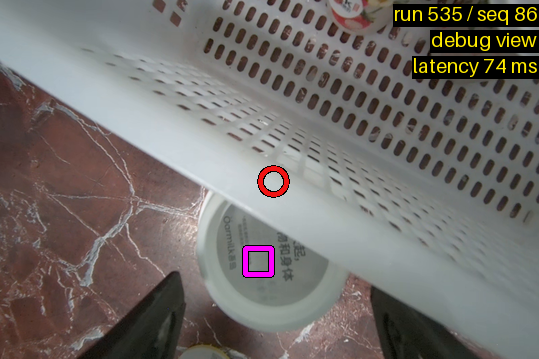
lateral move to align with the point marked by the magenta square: left 0.3 inches
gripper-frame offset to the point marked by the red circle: left 0.1 inches; up 2.0 inches; back 0.3 inches
